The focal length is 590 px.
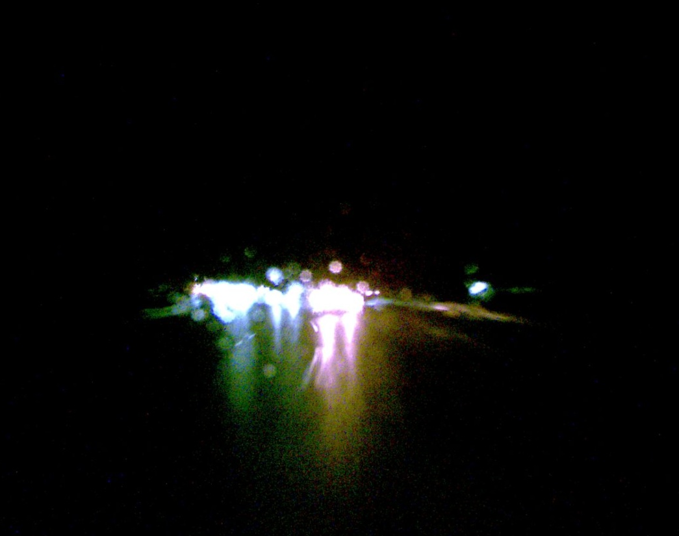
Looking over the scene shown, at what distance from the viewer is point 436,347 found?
14286 mm

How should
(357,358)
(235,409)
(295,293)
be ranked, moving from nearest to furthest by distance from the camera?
1. (235,409)
2. (357,358)
3. (295,293)

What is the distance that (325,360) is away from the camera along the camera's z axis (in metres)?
13.1

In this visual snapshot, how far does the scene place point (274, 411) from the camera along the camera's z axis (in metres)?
8.10

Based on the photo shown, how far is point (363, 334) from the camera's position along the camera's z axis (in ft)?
62.4

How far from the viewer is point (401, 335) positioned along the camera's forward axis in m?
18.0

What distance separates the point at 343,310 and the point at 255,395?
2475 cm

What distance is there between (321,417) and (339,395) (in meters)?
1.52

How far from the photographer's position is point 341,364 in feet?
41.0

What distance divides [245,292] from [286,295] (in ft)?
51.9

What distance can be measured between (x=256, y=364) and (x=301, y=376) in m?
2.47

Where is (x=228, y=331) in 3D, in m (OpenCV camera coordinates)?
(-4.33, 2.47, 23.21)

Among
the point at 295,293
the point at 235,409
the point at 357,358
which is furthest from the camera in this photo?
the point at 295,293

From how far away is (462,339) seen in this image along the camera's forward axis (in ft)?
52.4

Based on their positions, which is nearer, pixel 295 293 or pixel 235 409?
pixel 235 409

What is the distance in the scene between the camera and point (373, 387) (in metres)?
9.46

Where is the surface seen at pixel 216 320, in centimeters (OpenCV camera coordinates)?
(-642, 275, 3127)

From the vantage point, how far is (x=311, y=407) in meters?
8.20

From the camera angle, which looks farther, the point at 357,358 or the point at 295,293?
the point at 295,293

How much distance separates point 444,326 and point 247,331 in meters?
7.85

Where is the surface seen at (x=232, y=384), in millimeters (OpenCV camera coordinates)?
(-1897, 2071, 10536)

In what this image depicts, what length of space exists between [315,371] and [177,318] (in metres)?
20.3
